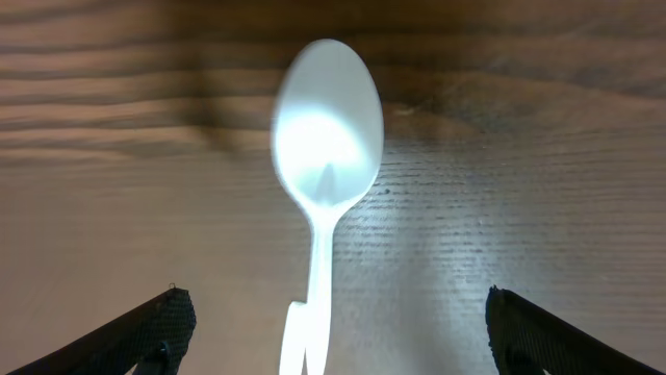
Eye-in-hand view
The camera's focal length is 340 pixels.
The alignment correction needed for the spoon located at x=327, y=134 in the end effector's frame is 0.2cm left and 3.7cm up.
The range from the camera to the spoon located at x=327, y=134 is 11.6cm.
